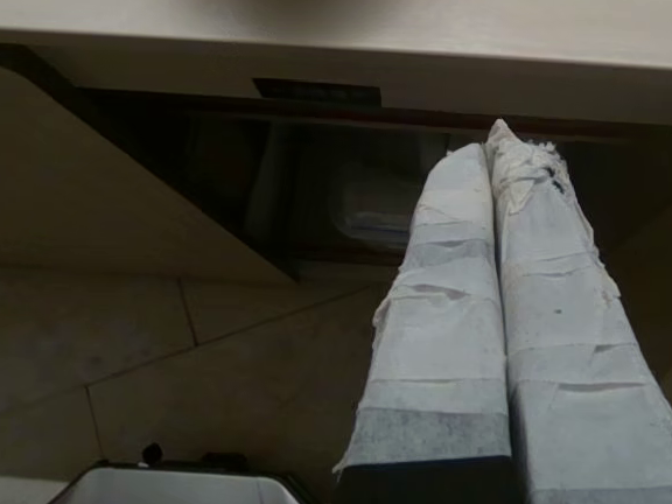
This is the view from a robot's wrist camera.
| pixel (x=180, y=371)/pixel (x=12, y=112) farther from lens | pixel (x=180, y=371) |
| depth of pixel (x=349, y=85) (m) | 0.373 |
| pixel (x=266, y=253) or pixel (x=233, y=64) in front | pixel (x=233, y=64) |
| farther item, pixel (x=261, y=27) vs pixel (x=155, y=280) | pixel (x=155, y=280) |
| distance pixel (x=261, y=27) to pixel (x=12, y=112) (m) | 0.198 |
